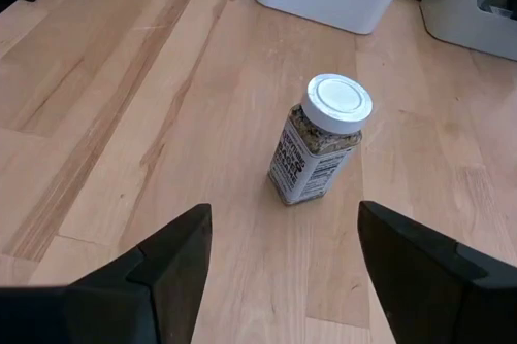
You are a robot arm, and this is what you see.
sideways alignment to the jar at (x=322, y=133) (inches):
right: 1.4
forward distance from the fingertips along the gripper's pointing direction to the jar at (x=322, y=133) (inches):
4.6
